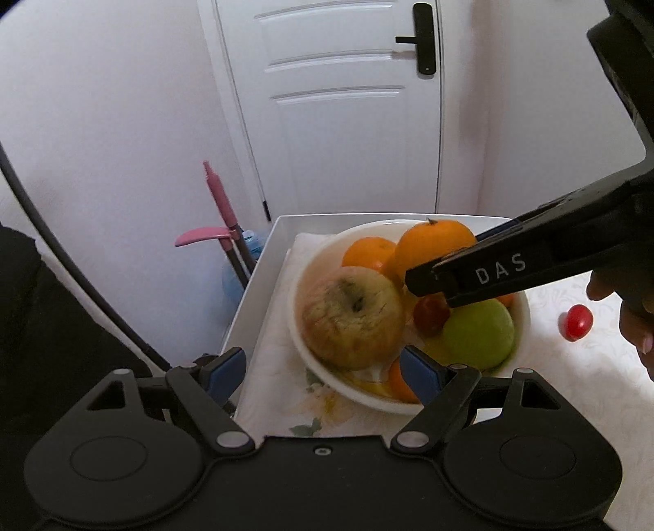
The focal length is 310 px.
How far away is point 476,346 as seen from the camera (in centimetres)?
18.3

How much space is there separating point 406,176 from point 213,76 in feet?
2.843

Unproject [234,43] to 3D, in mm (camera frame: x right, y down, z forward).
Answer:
(-327, -875, 829)

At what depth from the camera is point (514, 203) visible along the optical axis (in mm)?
819

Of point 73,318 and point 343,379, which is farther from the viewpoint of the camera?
point 73,318

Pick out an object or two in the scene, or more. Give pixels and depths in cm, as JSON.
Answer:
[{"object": "white tray", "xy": [254, 302], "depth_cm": 25.6}, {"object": "bruised apple", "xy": [354, 317], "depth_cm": 19.0}, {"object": "small red fruit", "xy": [576, 322], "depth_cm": 20.0}]

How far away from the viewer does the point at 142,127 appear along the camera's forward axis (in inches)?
24.45

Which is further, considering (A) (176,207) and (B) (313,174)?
(B) (313,174)

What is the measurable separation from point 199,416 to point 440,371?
0.083m

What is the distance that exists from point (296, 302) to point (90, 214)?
22.15 inches

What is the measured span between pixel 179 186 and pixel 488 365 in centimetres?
91.2

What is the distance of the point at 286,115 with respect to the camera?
1041 mm

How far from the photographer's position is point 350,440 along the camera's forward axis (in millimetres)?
61

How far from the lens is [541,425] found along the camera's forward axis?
5.5 centimetres

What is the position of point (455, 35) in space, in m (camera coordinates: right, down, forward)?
(0.449, -0.838, 0.703)

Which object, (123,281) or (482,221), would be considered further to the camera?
(123,281)

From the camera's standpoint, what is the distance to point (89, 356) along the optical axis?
36.3 cm

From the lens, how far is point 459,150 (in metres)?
1.031
